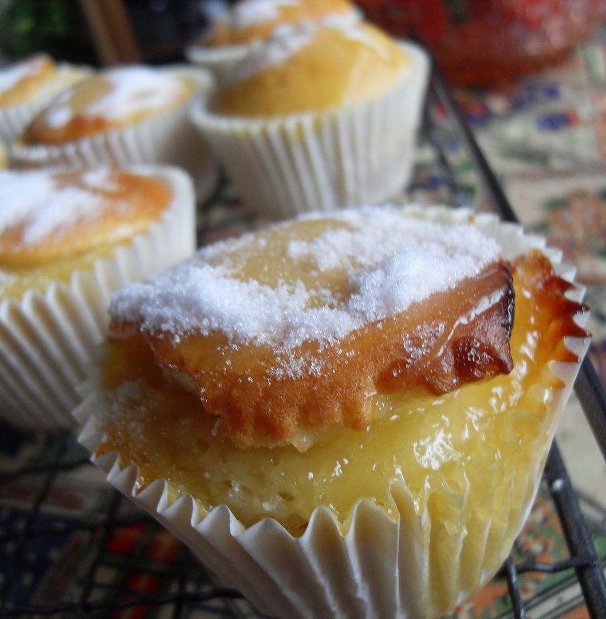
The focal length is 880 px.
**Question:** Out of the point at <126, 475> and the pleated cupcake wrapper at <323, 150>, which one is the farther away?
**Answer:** the pleated cupcake wrapper at <323, 150>

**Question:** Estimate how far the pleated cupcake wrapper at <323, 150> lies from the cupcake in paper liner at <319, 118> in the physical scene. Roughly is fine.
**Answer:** around 1 centimeter

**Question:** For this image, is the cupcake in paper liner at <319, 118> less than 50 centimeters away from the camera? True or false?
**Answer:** true

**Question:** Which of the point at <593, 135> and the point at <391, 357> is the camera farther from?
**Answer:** the point at <593, 135>

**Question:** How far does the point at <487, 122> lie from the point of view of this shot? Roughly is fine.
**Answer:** around 30 centimeters

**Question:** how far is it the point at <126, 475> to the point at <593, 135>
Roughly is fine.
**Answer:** around 20 centimeters

